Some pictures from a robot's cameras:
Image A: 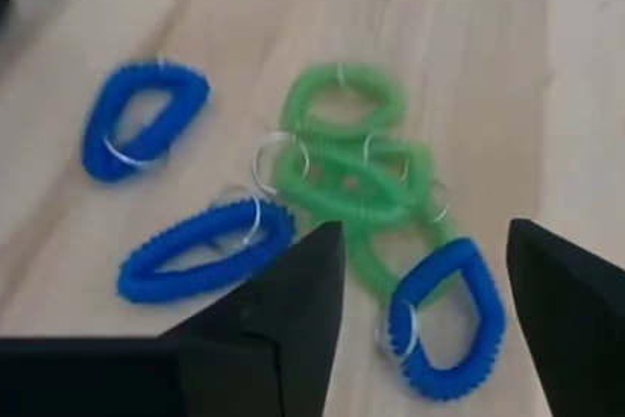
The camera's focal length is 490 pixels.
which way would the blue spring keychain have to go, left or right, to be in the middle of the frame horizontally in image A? left
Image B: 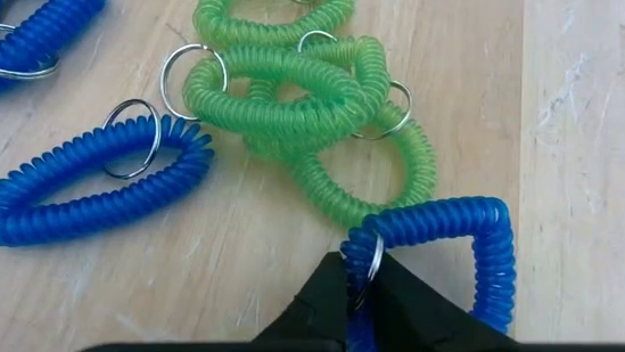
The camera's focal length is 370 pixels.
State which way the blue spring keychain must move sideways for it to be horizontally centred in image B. right
